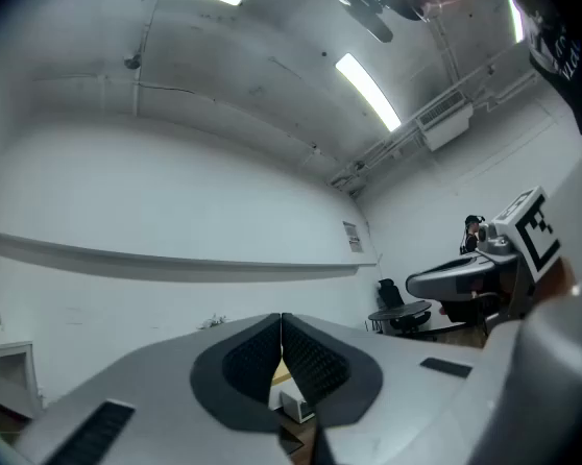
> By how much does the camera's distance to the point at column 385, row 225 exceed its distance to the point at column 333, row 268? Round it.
63 cm farther.
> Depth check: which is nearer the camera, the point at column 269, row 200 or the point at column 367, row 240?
Closer: the point at column 269, row 200
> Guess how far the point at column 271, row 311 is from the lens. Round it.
I'd say 138 cm.
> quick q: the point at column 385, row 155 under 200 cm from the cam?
no
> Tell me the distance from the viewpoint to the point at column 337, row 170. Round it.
About 267 cm.
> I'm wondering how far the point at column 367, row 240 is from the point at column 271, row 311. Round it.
Looks like 229 cm.
